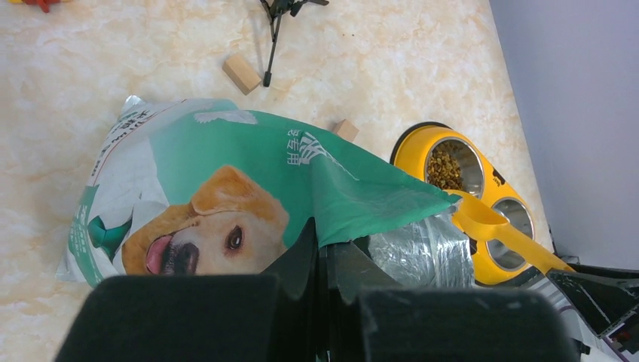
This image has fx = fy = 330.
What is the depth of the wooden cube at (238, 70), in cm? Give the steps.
Actual size ≈ 5.3 cm
Edge pixels: (228, 58), (254, 88)
Apparent size = √((254 − 228)² + (88 − 58)²) = 40 px
Distance from the camera = focal length × actual size ÷ apparent size = 330 × 5.3 ÷ 40 = 43.7 cm
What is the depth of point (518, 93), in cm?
73.2
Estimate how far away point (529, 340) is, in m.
0.030
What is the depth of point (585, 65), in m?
0.653
